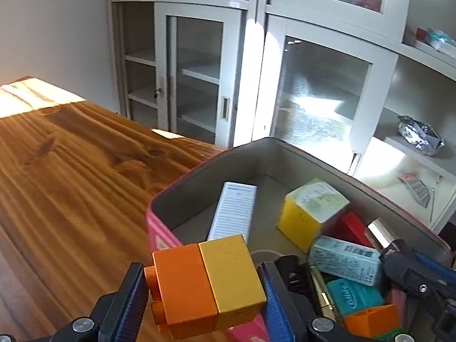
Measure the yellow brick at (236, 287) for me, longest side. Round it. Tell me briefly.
Roughly 0.04m.

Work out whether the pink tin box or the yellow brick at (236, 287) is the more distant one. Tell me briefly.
the pink tin box

